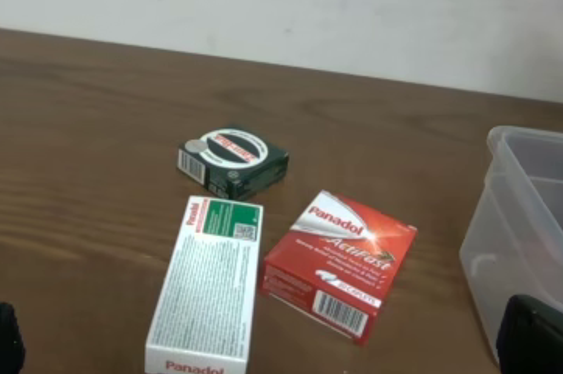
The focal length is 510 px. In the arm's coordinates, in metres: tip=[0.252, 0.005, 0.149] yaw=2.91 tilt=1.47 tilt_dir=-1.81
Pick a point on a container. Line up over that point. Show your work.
Container: pixel (524, 239)
Going straight down, the gripper lands: below the image
Error right in the image ≈ 0.156 m
Error up in the image ≈ 0.135 m
Image right, in the arm's axes = (cos(yaw), sin(yaw)) = (cos(2.91), sin(2.91)) = (-0.973, 0.230)
Image up, in the arm's axes = (-sin(yaw), cos(yaw)) = (-0.230, -0.973)
Move = error right × image right + error up × image up = 0.156 × (-0.973, 0.230) + 0.135 × (-0.230, -0.973) = (-0.183, -0.095) m
New position = tip + move = (0.252, 0.005) + (-0.183, -0.095) = (0.069, -0.090) m
Length of the move = √((-0.183)² + (-0.095)²) = 0.206 m
Already lined up (within 0.02 m)? 0.206 ≥ 0.02, so no
